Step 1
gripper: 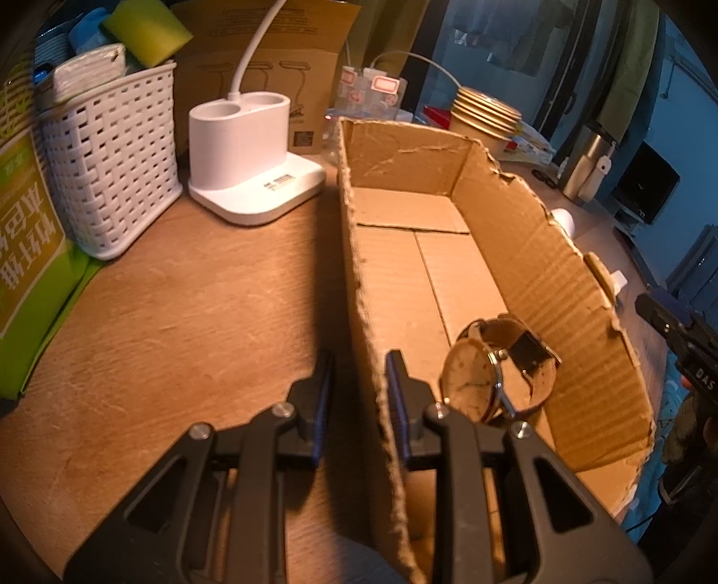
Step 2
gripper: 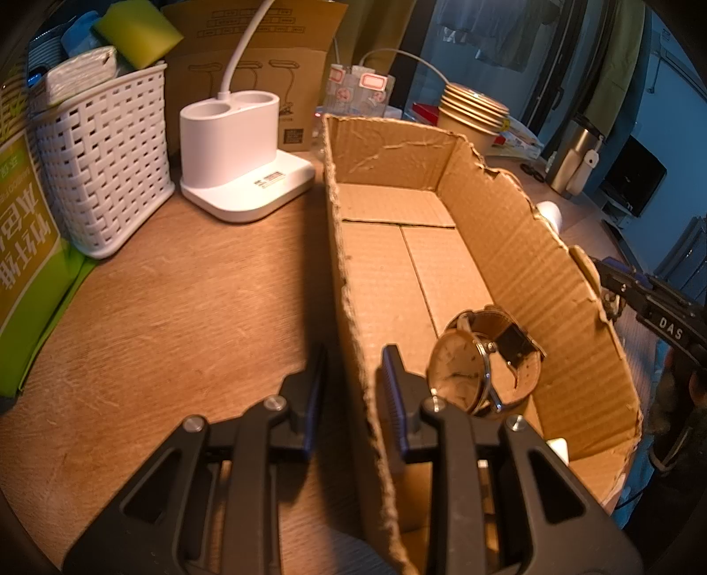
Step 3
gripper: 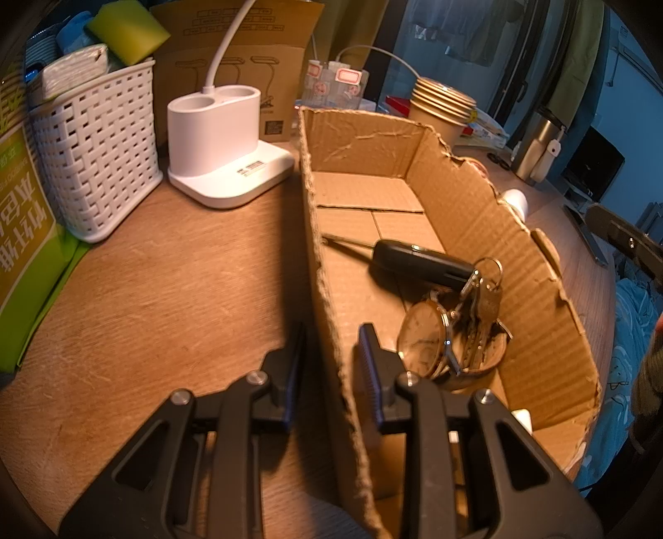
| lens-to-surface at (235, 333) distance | 12.4 cm. |
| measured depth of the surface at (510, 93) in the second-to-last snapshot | 131.4 cm. |
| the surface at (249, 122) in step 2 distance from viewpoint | 16.8 cm. |
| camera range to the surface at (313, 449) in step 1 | 6.7 cm. |
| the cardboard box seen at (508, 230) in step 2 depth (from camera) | 15.8 cm. |
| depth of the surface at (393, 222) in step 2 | 20.4 cm. |
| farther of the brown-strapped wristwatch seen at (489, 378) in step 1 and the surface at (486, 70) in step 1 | The surface at (486, 70) in step 1. |
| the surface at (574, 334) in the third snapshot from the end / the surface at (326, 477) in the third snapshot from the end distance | 14.3 cm. |
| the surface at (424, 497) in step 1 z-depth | 9.4 cm. |
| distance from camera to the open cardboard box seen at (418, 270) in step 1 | 17.9 cm. |
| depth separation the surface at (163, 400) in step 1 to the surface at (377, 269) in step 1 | 7.6 cm. |
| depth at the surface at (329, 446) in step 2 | 10.5 cm. |
